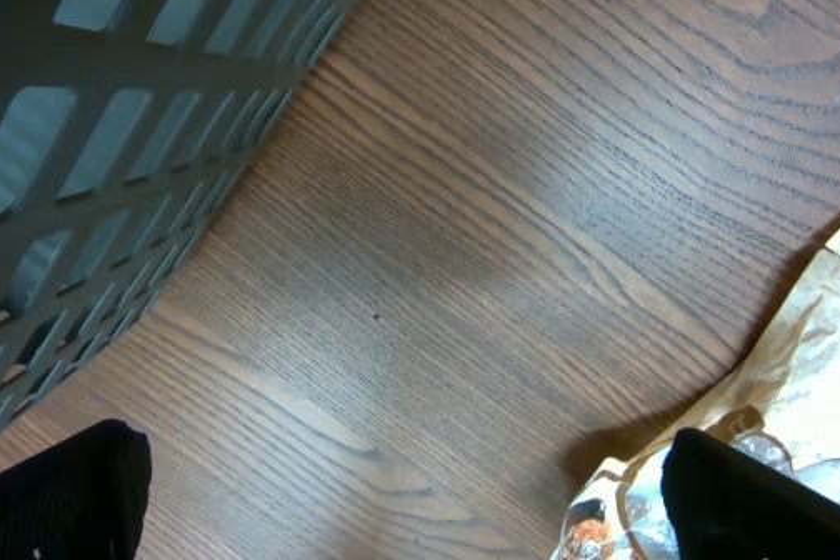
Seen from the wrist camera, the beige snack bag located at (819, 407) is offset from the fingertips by 18 cm to the right.
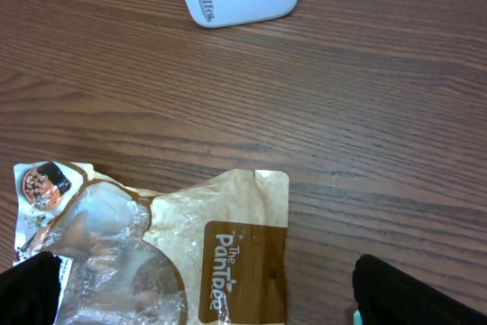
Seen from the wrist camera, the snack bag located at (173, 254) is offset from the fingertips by 3 cm to the left.
